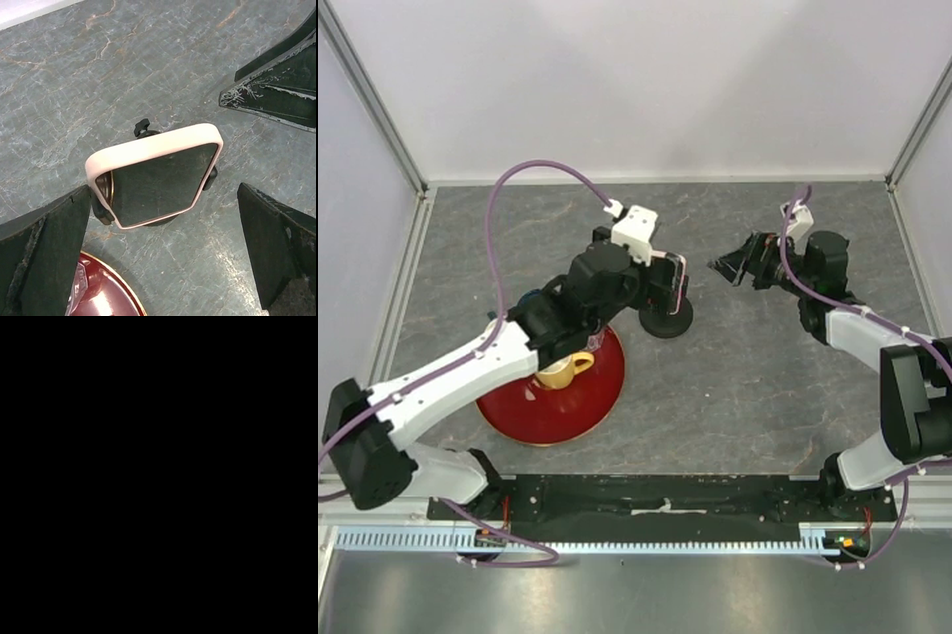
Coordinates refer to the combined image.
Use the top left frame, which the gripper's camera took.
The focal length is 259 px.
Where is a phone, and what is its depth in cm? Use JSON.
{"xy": [154, 174], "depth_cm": 14.7}
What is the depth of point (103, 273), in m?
0.325
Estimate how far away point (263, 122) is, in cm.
41.7
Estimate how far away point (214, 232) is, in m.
0.361
